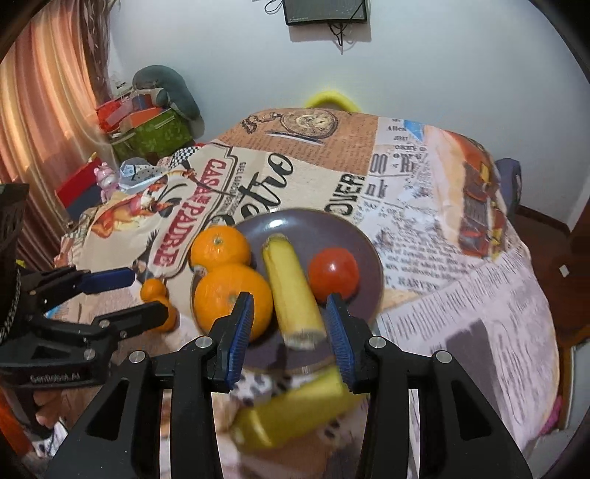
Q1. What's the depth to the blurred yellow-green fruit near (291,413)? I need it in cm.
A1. 12.4cm.

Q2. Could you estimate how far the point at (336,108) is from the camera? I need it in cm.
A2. 105.2cm.

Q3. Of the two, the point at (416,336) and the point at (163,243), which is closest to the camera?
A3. The point at (416,336).

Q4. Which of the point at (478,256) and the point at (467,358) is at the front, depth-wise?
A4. The point at (467,358).

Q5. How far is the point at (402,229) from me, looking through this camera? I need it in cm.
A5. 27.7cm.

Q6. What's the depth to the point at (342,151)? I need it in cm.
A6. 41.9cm.

